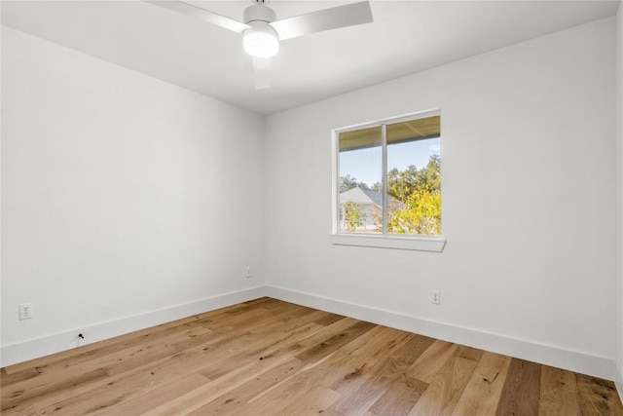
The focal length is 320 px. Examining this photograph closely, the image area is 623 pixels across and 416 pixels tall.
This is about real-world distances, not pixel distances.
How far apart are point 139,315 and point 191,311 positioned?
54 cm

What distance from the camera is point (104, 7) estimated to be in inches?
80.7

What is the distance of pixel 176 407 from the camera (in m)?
1.81

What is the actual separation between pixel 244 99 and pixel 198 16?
2.07m

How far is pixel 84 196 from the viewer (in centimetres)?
267

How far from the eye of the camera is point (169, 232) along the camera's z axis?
129 inches

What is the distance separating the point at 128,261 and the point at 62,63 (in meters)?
1.72

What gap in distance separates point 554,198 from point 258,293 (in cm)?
328

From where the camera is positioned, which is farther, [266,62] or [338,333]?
[338,333]

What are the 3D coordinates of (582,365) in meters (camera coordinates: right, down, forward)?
(1.85, 1.08, 2.19)

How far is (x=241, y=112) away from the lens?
404 centimetres

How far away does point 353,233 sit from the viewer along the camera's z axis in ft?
11.7

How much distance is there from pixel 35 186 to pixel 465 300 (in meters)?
3.52

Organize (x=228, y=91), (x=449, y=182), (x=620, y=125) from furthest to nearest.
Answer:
(x=228, y=91) → (x=449, y=182) → (x=620, y=125)

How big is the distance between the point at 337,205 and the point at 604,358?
251 centimetres

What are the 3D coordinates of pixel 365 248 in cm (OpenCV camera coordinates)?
(56, 43, 334)

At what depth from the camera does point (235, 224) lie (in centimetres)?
394

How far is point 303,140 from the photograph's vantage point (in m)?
3.90

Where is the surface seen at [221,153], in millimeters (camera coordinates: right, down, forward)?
(-1067, -646, 3793)

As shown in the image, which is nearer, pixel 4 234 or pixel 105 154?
pixel 4 234

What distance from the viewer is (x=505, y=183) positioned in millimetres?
2514

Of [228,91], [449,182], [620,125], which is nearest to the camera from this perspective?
[620,125]

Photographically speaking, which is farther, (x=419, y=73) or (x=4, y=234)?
(x=419, y=73)
